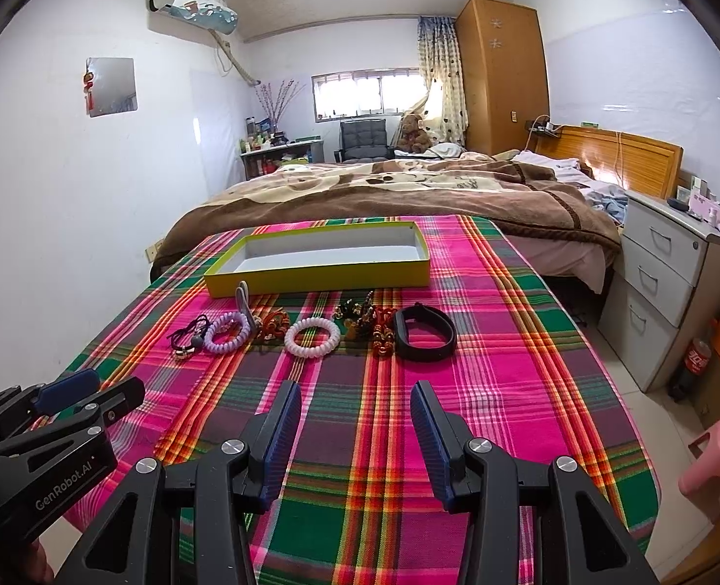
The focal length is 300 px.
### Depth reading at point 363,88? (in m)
roughly 2.62 meters

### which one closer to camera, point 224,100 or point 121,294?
point 121,294

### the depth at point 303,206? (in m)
roughly 0.96 meters

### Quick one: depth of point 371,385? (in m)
roughly 0.22 meters

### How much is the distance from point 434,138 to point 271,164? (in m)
roughly 1.65 meters

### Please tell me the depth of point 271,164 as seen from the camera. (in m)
roughly 2.74 meters

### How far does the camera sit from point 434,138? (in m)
roughly 2.69 meters

